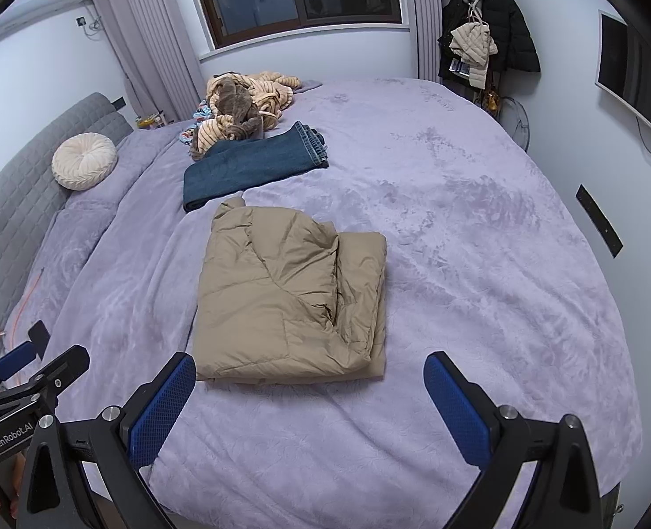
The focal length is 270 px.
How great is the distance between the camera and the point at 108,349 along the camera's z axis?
1.362ft

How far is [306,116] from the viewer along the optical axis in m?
0.968

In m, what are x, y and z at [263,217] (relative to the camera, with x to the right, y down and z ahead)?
(-0.101, -0.079, 0.433)

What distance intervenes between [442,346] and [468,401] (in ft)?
1.110

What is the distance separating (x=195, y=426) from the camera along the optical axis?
1.096ft

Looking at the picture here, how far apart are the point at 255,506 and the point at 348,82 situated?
161.4 centimetres

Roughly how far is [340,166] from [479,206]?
382 millimetres

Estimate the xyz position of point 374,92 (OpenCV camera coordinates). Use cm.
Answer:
(24.1, -81.2, 107.6)

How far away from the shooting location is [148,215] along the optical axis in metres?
0.680

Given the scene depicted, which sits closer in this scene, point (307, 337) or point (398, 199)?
point (307, 337)

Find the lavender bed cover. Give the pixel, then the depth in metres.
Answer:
(470,250), 0.480 metres

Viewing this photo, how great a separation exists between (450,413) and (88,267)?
89.7 centimetres

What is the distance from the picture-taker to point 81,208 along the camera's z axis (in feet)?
2.645

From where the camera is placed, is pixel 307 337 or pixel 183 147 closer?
pixel 307 337

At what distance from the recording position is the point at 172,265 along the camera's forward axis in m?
0.549

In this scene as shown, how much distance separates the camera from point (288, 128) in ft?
3.022

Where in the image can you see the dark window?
(303, 3)

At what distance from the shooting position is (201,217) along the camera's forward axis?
25.31 inches

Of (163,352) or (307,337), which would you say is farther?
(163,352)
